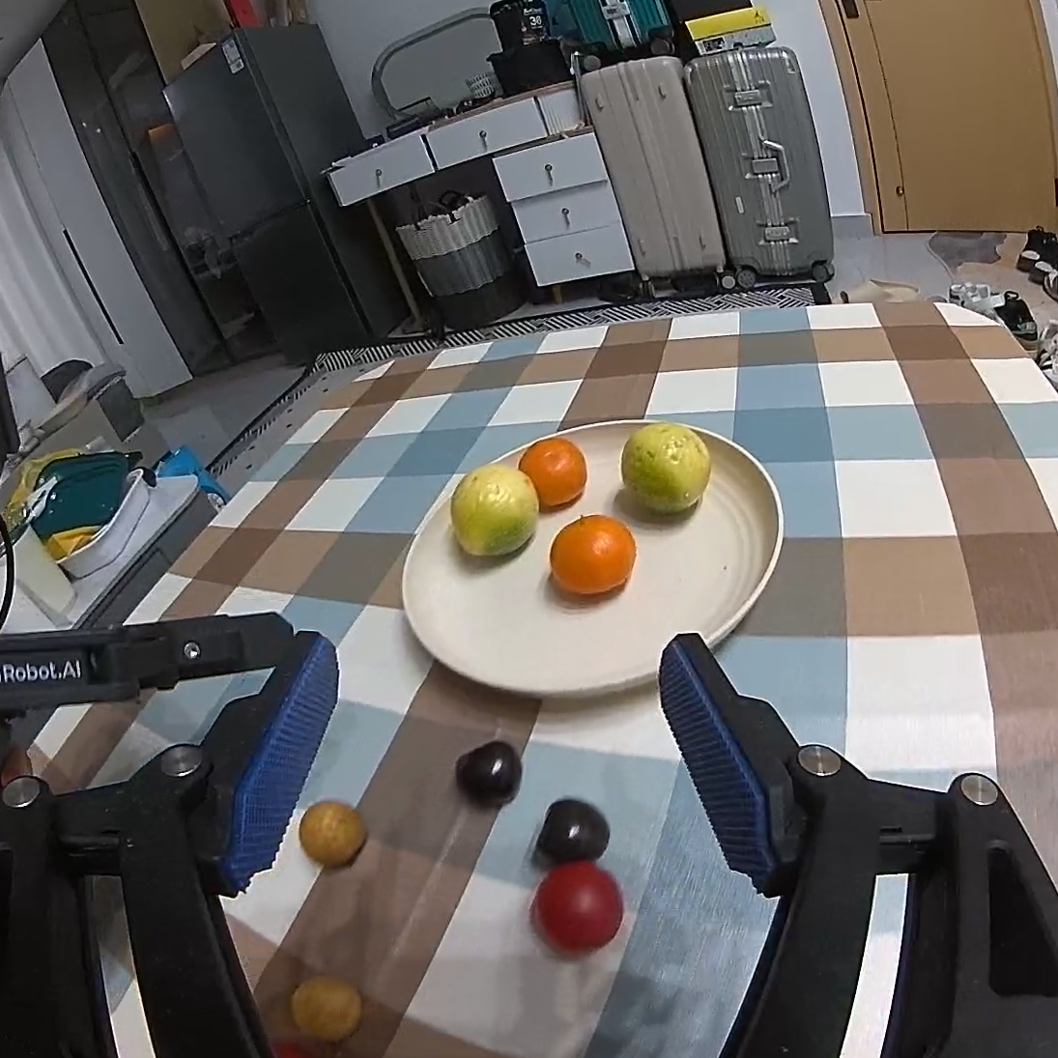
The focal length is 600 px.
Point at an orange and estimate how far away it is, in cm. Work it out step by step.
Position in the image: (596, 549)
Endpoints: (549, 555), (635, 555)
Size in the image = 635 − 549 = 86 px
Real size ≈ 4.1 cm
Distance from the camera = focal length × real size / size in the image = 600 × 4.1 / 86 = 28.6 cm
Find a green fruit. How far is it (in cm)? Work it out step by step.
Position in the image: (666, 466)
Endpoints: (621, 468), (710, 468)
Size in the image = 710 − 621 = 89 px
Real size ≈ 4.6 cm
Distance from the camera = focal length × real size / size in the image = 600 × 4.6 / 89 = 31.0 cm
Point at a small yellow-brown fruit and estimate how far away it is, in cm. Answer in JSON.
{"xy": [333, 832], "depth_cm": 20.0}
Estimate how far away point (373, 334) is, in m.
2.26
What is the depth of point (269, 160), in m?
1.85
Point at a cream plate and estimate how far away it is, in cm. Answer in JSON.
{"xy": [495, 618], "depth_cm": 29.8}
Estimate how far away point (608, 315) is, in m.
1.77
